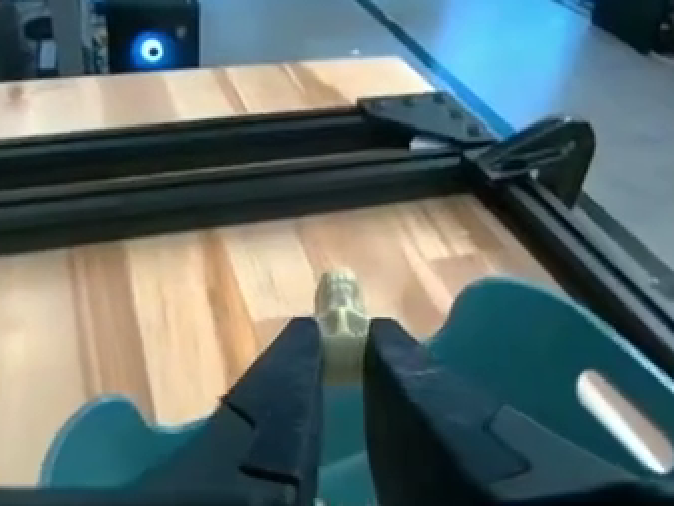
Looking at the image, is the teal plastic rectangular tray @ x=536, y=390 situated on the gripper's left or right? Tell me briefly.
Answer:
The lateral correction needed for the teal plastic rectangular tray @ x=536, y=390 is to the right.
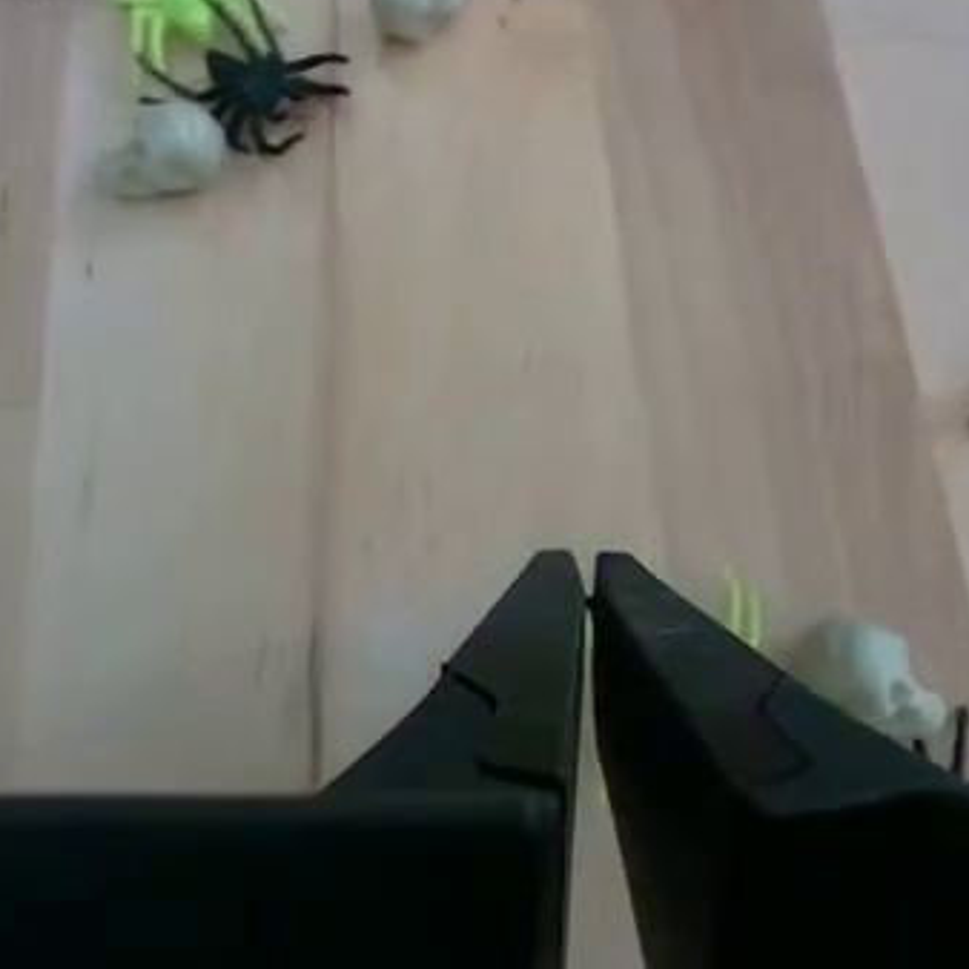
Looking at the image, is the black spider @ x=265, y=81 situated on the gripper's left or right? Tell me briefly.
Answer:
The lateral correction needed for the black spider @ x=265, y=81 is to the left.
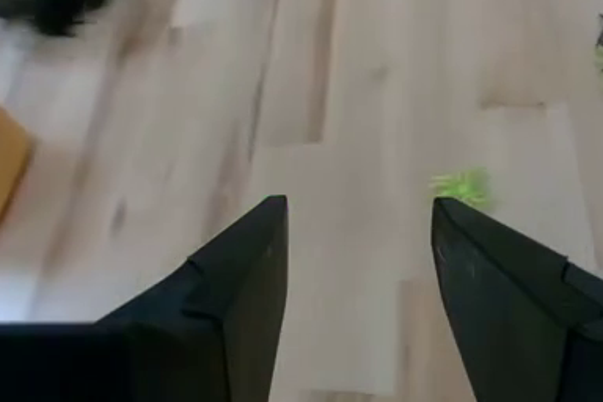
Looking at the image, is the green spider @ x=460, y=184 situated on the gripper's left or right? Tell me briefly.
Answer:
The lateral correction needed for the green spider @ x=460, y=184 is to the right.
